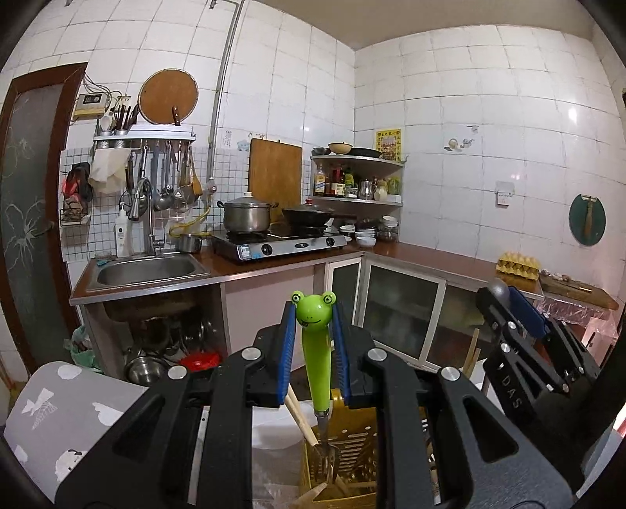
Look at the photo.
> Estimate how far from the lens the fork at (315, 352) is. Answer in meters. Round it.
0.12 meters.
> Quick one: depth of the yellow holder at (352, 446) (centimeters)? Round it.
18 centimeters.
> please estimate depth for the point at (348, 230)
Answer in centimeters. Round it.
193 centimeters.
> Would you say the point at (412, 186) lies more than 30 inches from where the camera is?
Yes.
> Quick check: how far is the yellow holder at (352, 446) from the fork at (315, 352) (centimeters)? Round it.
15 centimeters.
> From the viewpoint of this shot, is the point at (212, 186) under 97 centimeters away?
No.
